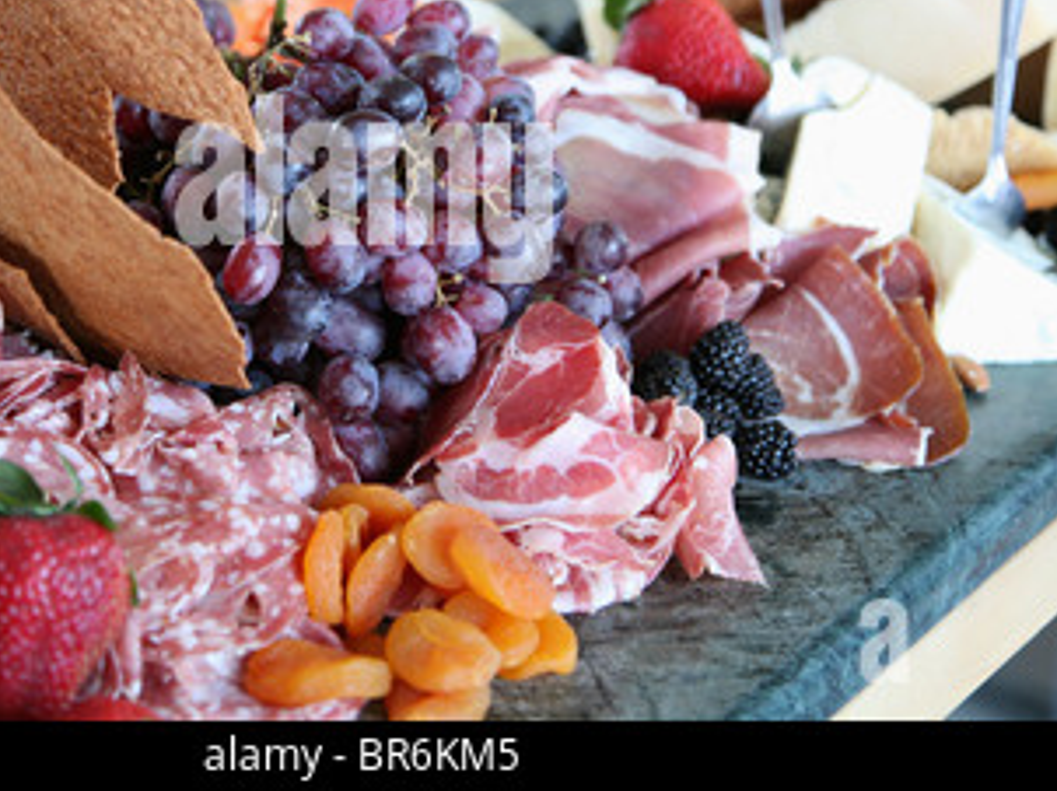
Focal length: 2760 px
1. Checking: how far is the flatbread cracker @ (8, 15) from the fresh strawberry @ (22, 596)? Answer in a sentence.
In the real scene, the flatbread cracker @ (8, 15) and the fresh strawberry @ (22, 596) are separated by 185 millimetres, point to point.
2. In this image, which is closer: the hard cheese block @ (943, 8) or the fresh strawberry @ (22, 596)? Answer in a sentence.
In the comparison between the hard cheese block @ (943, 8) and the fresh strawberry @ (22, 596), the closer to the camera is the fresh strawberry.
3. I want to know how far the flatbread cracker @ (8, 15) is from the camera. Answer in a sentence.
Along the camera's viewing axis, the flatbread cracker @ (8, 15) is 750 millimetres out.
